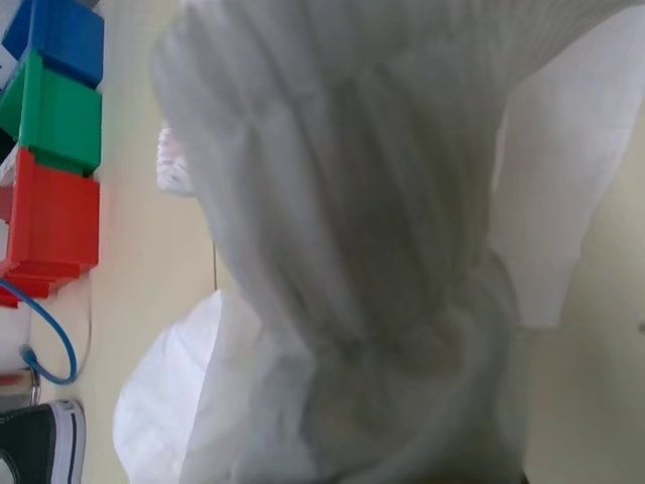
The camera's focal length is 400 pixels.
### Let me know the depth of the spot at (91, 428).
Somewhere near 14.0in.

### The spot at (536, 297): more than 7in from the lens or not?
No

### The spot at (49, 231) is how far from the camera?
Approximately 14.8in.

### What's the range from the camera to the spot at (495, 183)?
Close to 6.0in.

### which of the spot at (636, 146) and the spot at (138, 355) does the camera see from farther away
The spot at (138, 355) is more distant.

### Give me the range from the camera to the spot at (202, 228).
Depth: 11.4in.

